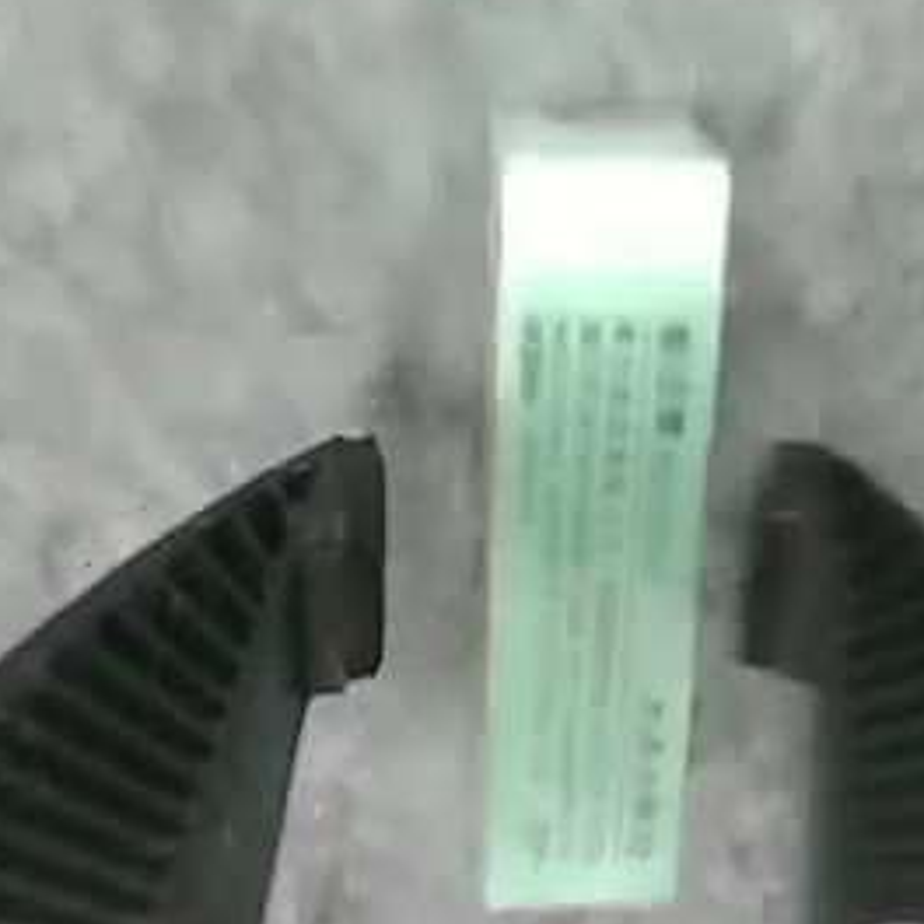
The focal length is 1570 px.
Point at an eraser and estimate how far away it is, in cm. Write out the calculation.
Position in the image: (607, 442)
Opposite edges: (491, 509), (704, 513)
Apparent size = sqrt((704 - 491)^2 + (513 - 509)^2) = 213 px
Real size ≈ 1.6 cm
Distance from the camera = focal length * real size / apparent size = 1570 * 1.6 / 213 = 11.8 cm
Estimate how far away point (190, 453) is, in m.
0.13
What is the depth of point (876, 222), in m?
0.13
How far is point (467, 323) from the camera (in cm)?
12.8
